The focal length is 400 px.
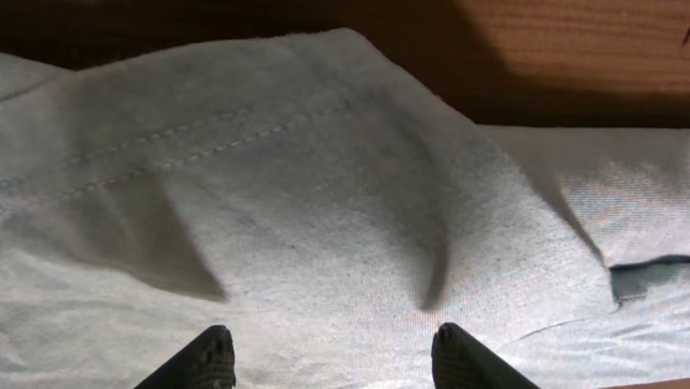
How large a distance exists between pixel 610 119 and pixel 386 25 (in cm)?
8.7

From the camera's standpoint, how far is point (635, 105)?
0.450ft

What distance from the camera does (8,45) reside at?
3.51 inches

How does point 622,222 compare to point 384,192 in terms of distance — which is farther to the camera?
point 622,222

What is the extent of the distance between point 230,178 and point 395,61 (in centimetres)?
5.5

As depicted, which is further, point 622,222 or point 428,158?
point 622,222

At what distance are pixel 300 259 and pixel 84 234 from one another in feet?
0.188

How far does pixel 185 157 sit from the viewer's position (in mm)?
100

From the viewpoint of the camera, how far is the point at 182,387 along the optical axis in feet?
0.209

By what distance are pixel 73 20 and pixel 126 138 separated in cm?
2.8

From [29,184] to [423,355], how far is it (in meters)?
0.142

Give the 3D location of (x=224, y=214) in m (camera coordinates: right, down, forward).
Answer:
(-0.032, 0.005, 0.106)

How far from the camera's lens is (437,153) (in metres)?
0.111

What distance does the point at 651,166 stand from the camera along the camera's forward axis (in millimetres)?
135

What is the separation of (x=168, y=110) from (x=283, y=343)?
8.7 centimetres

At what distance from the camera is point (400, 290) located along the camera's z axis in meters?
0.130

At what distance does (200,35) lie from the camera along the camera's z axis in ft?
0.319

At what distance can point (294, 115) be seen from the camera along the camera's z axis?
0.335 ft

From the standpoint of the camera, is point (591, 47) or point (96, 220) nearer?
point (96, 220)

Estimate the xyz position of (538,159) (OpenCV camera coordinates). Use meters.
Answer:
(0.059, -0.011, 0.124)

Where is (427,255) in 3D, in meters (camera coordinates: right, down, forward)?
(0.026, 0.019, 0.125)
